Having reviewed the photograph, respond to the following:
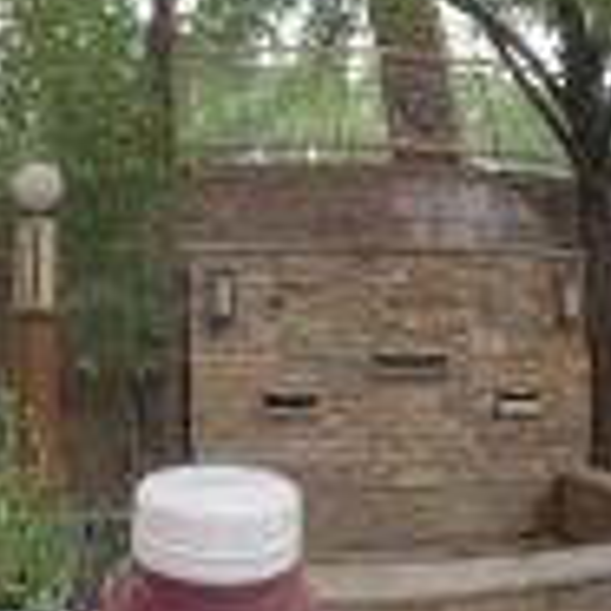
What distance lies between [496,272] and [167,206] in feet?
6.267

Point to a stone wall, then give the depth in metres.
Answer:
(390, 344), 3.146 metres

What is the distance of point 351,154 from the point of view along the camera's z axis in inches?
127.24

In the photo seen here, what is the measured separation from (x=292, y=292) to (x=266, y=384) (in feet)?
1.666

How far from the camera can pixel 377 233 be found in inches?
126.46

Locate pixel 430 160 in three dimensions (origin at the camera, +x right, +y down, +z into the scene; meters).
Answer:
(0.762, -0.882, 3.330)

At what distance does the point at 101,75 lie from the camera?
2.787 m

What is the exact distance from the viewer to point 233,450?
9.575 ft

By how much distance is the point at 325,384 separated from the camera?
3048 millimetres

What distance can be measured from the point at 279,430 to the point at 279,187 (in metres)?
1.321

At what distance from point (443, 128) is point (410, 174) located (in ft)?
1.342

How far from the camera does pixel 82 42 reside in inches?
109.36

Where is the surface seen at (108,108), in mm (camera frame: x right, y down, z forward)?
(-973, -1071, 2769)

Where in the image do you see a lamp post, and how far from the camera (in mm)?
(36, 292), 2486 mm

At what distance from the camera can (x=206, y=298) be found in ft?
9.739

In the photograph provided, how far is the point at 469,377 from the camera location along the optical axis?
10.569 feet
